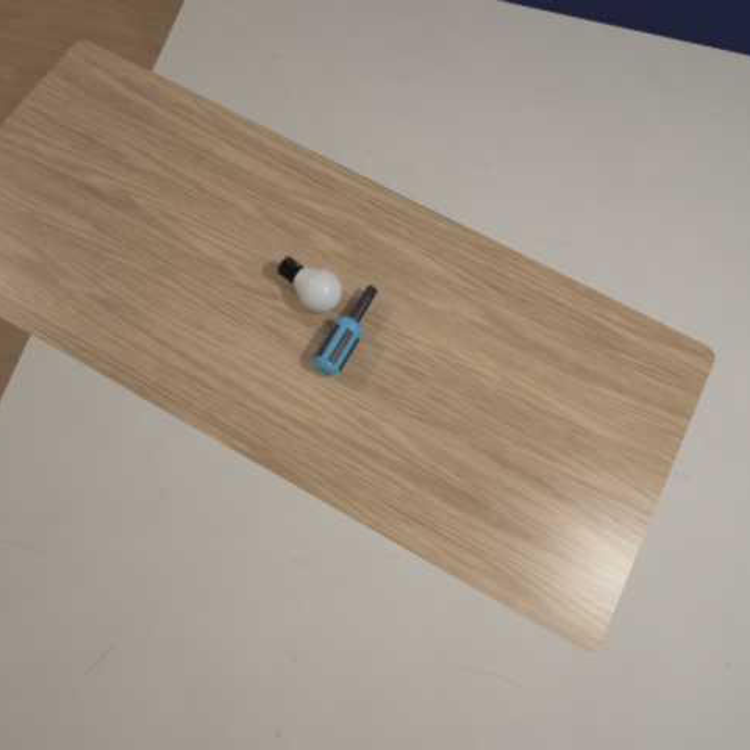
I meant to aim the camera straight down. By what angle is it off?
roughly 18 degrees
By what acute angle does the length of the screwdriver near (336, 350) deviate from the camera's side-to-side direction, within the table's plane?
roughly 61 degrees
